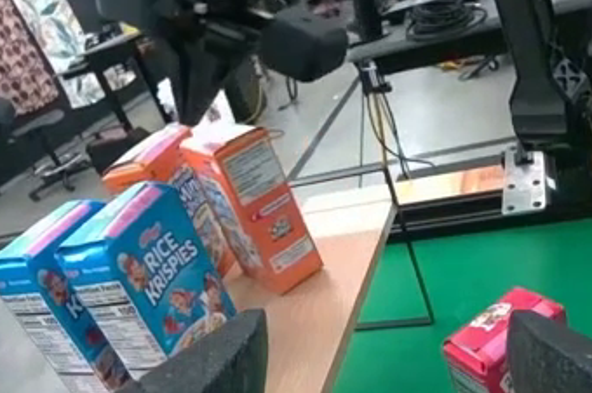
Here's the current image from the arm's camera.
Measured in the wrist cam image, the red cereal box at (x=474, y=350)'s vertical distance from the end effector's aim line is 13 cm down.
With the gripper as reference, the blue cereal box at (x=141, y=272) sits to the left.
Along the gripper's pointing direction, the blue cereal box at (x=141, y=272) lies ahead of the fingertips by 20 cm.
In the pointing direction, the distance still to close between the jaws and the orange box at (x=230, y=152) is 29 cm.
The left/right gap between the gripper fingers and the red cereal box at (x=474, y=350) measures 7 cm to the right.
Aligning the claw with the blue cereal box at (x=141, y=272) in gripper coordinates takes 12 cm to the left and 7 cm down.
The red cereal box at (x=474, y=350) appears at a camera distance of 35 cm.
